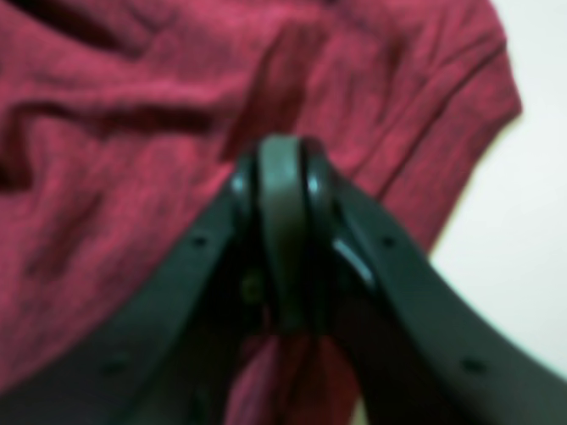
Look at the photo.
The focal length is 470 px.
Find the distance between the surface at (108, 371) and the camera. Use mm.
58 mm, roughly.

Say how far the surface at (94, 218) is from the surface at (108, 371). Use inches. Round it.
I get 4 in.

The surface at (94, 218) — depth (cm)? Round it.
Around 14 cm.

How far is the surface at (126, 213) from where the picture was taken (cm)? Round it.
The surface at (126, 213) sits about 14 cm away.

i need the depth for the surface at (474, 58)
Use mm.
About 134 mm from the camera.

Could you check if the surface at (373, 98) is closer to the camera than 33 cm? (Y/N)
Y

